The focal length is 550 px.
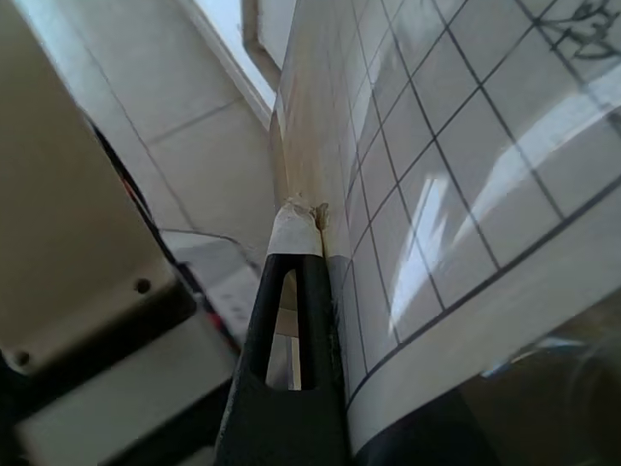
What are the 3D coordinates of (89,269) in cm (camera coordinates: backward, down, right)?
(-32.6, 2.2, -13.1)

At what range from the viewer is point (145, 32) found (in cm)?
158.9

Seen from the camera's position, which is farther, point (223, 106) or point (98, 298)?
point (223, 106)

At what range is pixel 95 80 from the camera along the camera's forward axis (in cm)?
152.4

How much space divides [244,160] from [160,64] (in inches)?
15.35

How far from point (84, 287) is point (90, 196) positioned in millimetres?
80

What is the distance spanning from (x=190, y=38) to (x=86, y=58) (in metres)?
0.30

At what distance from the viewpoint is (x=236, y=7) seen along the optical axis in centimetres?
120.4

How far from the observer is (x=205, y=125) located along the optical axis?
1.48 metres

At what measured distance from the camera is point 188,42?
1.58 m

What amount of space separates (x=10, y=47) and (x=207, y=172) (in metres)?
1.25

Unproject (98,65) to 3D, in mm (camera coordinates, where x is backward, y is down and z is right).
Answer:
(-1544, -471, -596)

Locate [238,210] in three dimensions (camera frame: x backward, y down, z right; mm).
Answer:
(-1399, -56, -181)

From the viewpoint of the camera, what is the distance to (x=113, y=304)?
1.172ft

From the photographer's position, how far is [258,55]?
1324mm

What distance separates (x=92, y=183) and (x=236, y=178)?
3.832 ft

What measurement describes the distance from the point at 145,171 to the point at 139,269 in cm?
113.1

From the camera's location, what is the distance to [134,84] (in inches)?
59.98

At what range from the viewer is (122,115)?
148.5 centimetres
